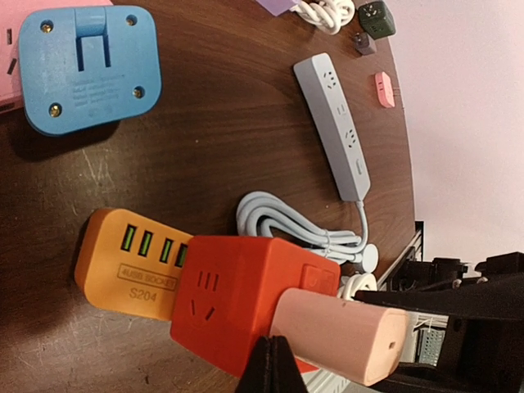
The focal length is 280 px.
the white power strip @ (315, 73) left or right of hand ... right
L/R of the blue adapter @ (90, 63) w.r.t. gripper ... left
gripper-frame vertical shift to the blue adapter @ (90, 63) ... 0.10 m up
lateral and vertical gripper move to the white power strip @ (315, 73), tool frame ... 0.04 m right, 0.10 m up
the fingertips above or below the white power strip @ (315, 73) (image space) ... below
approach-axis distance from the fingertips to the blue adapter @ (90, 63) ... 0.04 m
